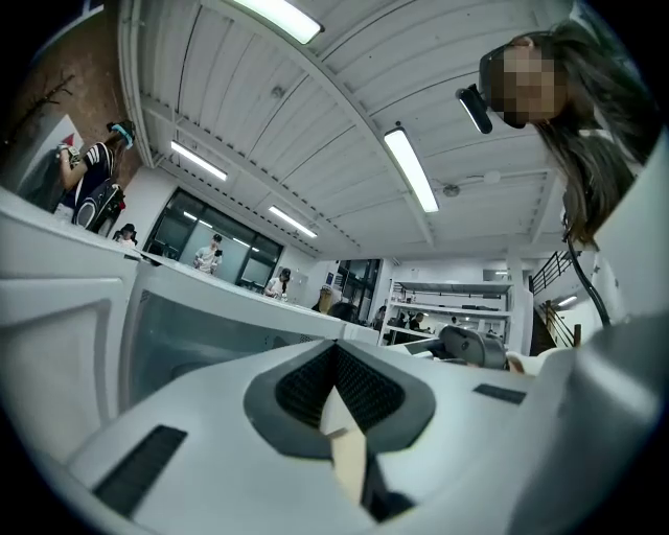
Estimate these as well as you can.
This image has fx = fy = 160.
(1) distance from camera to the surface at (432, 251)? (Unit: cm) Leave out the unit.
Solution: 291
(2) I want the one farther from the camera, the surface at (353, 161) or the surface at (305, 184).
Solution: surface at (305, 184)
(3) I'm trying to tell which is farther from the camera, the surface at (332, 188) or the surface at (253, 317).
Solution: surface at (332, 188)
